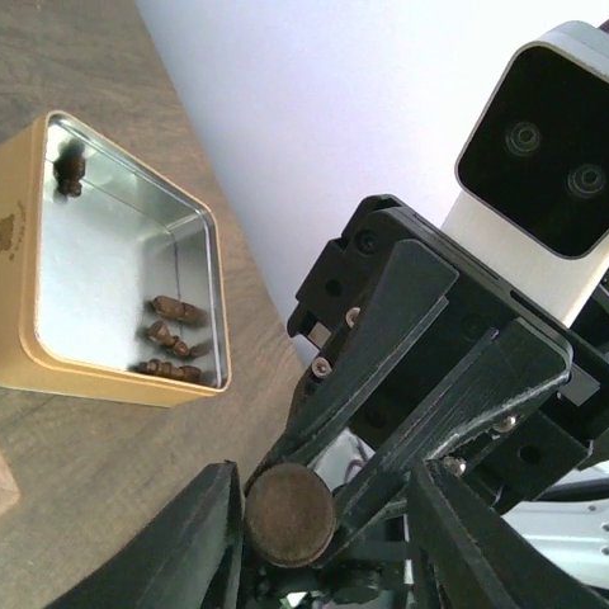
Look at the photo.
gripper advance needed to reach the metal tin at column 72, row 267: 28.6 centimetres.
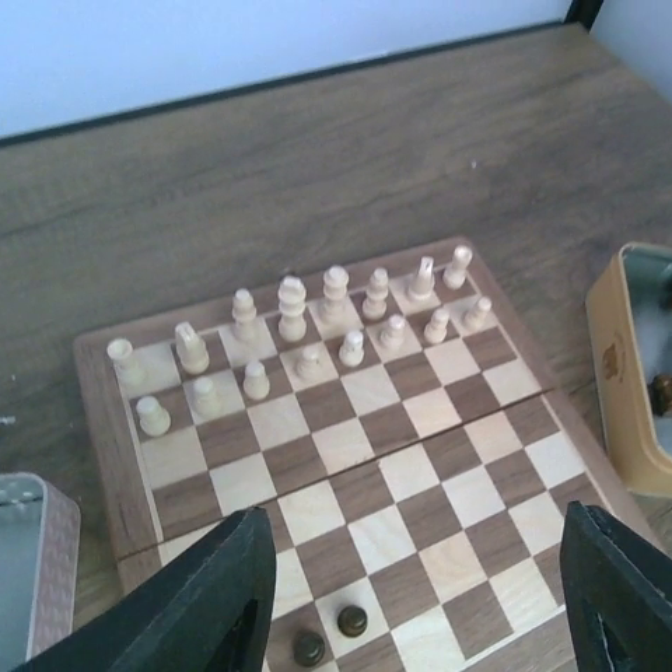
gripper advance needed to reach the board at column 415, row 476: 19.5 centimetres.
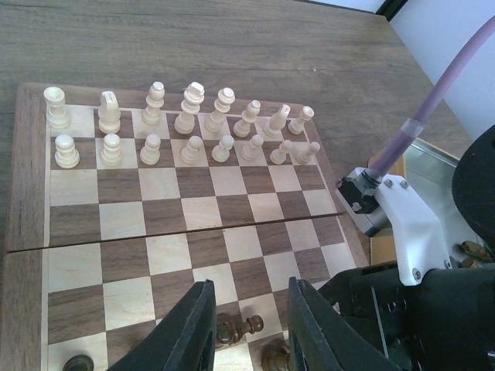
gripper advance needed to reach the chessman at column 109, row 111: 16.1 centimetres.
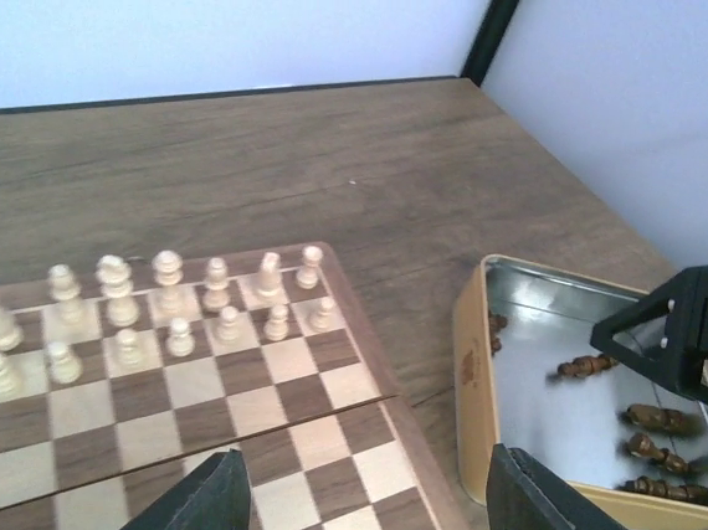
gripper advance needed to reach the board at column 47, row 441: 12.9 centimetres.
